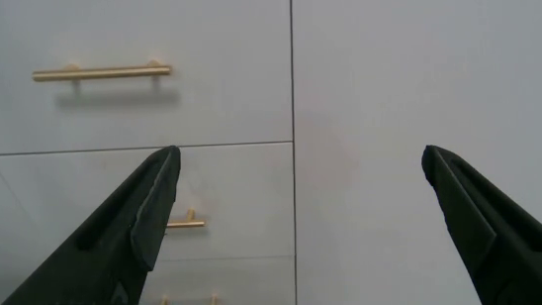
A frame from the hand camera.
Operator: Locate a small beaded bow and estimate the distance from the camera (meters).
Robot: no small beaded bow in view
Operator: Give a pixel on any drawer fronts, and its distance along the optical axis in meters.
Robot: x=134, y=113, 0.39 m
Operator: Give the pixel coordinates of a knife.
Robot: no knife in this image
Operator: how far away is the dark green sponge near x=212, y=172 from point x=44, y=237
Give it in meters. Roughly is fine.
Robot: not visible
